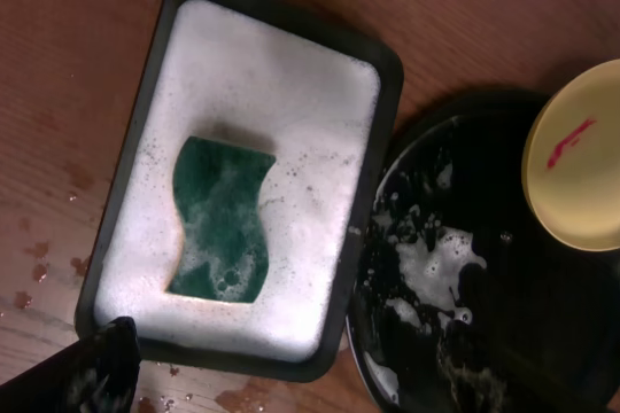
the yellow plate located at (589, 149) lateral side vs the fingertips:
Right.
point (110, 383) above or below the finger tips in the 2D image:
Below.
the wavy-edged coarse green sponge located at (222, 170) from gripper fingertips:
0.198 metres.
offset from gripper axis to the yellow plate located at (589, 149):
Right by 0.303 metres and down by 0.040 metres.
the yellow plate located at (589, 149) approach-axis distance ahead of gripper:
0.289 metres.
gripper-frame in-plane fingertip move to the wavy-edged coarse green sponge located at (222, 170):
Left by 0.049 metres and down by 0.026 metres.
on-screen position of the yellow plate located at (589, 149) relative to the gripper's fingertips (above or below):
Above.
